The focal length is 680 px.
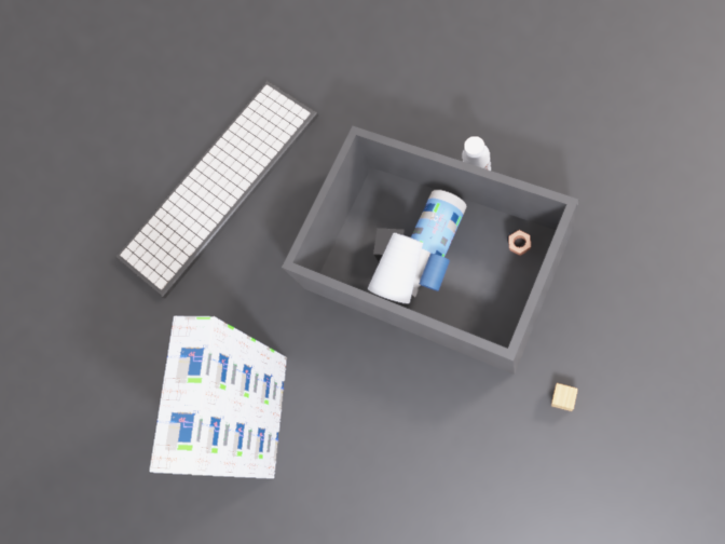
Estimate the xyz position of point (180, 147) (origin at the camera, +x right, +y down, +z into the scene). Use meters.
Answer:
(-0.347, -0.238, 1.313)

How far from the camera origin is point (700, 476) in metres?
0.941

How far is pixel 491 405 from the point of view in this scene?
103.7 centimetres

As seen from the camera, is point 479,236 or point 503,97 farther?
point 503,97

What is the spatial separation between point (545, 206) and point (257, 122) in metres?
0.565

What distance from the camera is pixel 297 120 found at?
1254mm

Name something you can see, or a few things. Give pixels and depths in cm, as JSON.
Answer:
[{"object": "keyboard", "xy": [216, 188], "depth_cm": 124.7}, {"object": "cube", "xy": [564, 397], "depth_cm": 98.6}, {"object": "nut", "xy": [516, 236], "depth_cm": 106.4}, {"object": "bottle", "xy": [436, 228], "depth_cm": 107.7}]

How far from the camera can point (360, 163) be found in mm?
1157

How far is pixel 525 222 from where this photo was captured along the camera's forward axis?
1110 mm

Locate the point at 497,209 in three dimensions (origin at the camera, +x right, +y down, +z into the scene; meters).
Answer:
(0.228, -0.104, 1.125)

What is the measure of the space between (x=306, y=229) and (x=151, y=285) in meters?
0.337

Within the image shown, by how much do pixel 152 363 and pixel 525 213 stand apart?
683 millimetres

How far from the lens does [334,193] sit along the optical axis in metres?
1.105

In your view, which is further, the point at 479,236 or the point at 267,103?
the point at 267,103

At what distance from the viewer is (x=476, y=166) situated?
3.390 feet

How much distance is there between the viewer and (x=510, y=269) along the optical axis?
1092 millimetres

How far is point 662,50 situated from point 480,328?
0.588 m
